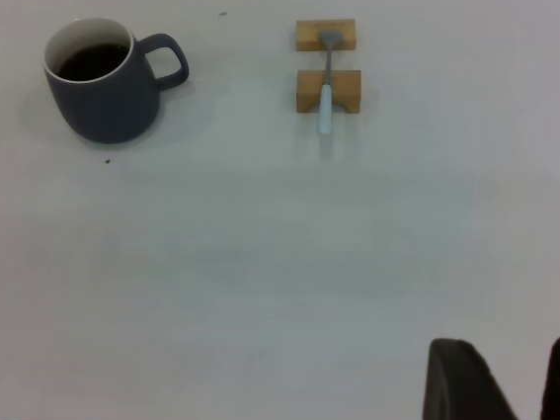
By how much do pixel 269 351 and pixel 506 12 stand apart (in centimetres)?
43.8

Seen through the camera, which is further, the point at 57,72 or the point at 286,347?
the point at 57,72

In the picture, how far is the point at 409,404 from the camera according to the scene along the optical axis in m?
0.450

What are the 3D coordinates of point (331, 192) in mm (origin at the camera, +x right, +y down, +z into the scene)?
(46, -16, 542)

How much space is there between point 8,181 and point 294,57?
12.00 inches

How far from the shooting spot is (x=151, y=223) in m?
0.532

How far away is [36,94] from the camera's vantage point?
2.000ft

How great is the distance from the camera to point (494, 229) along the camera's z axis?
0.519m

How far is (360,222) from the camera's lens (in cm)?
52.6

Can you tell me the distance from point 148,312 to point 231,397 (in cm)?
9.8

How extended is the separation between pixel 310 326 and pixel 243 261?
0.264ft

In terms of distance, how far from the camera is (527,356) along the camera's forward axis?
1.525ft

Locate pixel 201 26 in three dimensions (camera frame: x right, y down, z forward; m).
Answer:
(-0.084, -0.198, 0.651)

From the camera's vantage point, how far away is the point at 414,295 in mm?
491

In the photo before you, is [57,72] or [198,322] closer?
[198,322]

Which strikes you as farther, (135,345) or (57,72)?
(57,72)

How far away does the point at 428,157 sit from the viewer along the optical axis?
0.558 metres

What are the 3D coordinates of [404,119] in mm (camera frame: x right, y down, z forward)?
(119, -87, 580)

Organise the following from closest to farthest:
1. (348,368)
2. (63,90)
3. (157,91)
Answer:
(348,368), (63,90), (157,91)

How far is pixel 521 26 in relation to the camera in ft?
2.079

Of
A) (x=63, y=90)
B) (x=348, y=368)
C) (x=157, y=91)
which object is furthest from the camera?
(x=157, y=91)

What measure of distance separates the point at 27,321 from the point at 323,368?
0.799 ft

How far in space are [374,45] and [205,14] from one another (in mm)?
186
